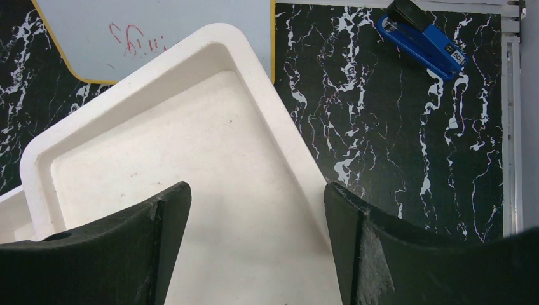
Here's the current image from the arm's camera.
How far forward of the tool tip is the blue stapler at pixel (407, 27), along the tool axis? No need to be exact. roughly 34 cm
need to line the fingers up with the blue stapler at pixel (407, 27), which way, left or right? right
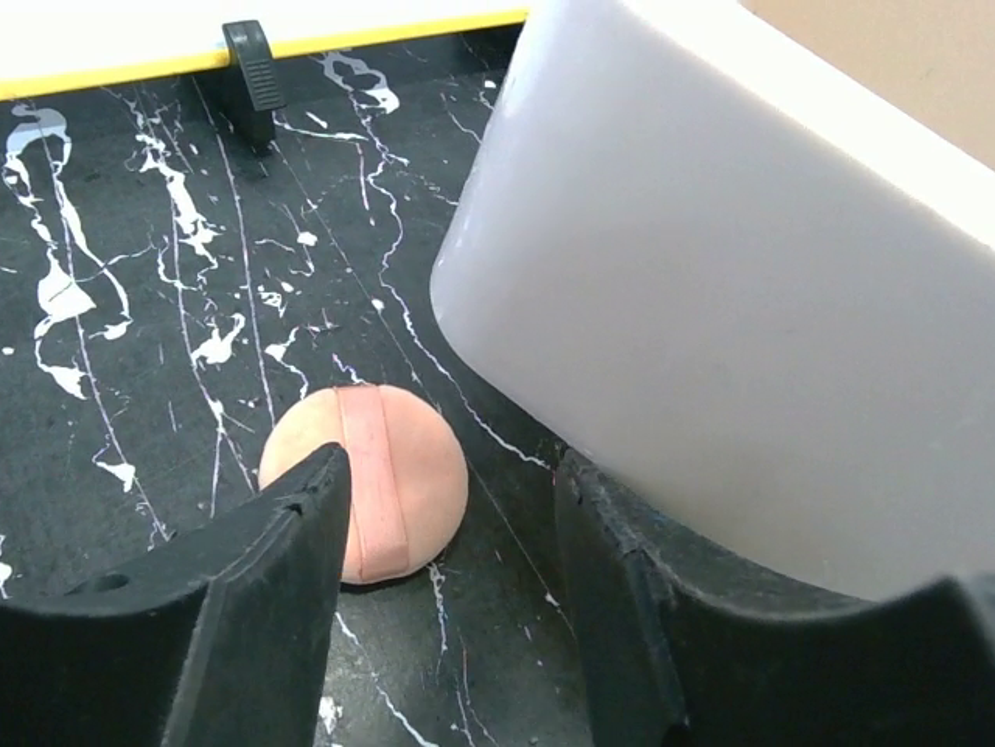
How far forward of the tool tip is the round brownish-pink compact at pixel (394, 434), along the tool axis? No need to be exact. roughly 3 cm
need to line the fingers up with the round brownish-pink compact at pixel (394, 434), which way, left or right? left
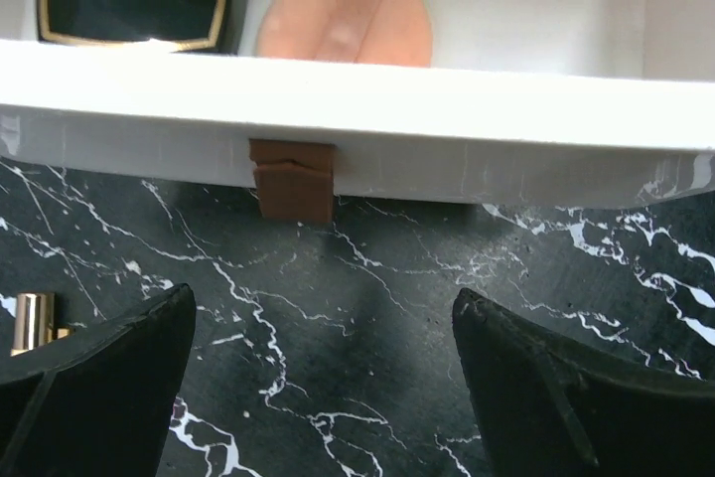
need to line the fingers up with the white drawer at pixel (581, 104), which way, left or right? right
